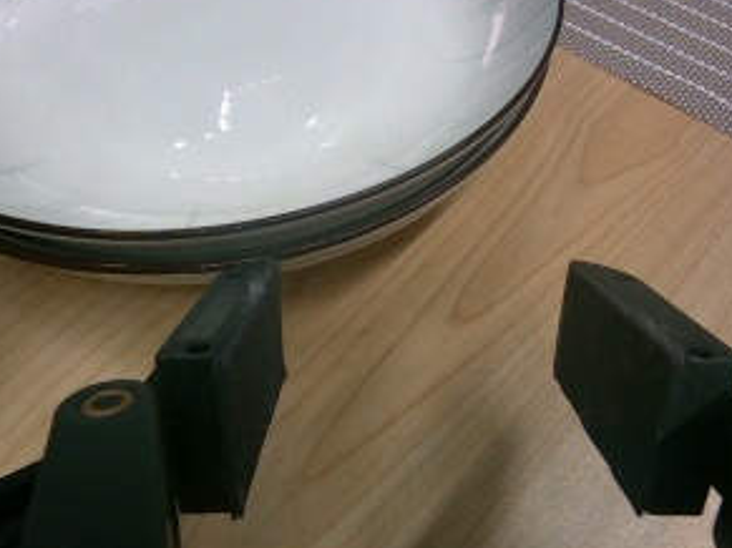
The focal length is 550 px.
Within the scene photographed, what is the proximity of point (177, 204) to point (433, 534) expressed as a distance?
9.3 cm

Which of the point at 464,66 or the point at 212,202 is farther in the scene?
the point at 464,66

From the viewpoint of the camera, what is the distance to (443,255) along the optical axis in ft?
0.462

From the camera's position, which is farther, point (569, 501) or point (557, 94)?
point (557, 94)

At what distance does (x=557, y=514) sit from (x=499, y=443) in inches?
0.68

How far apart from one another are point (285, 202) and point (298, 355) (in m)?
0.037

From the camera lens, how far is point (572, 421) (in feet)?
0.387

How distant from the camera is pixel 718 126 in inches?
6.53

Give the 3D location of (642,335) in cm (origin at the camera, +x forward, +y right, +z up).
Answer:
(7.3, 3.8, -0.8)

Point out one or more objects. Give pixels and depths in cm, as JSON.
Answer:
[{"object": "stacked plates", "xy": [189, 121], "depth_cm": 15.3}]

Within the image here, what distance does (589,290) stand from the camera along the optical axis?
0.087 meters

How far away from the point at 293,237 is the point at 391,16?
10.9 centimetres

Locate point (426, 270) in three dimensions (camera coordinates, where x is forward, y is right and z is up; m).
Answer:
(0.138, 0.015, 0.001)

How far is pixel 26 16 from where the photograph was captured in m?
0.168

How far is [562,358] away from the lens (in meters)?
0.097

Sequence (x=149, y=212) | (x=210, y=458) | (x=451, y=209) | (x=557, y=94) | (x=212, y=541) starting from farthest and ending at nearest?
(x=557, y=94) → (x=451, y=209) → (x=149, y=212) → (x=212, y=541) → (x=210, y=458)

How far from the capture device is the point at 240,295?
80 mm

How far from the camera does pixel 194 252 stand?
0.325 feet
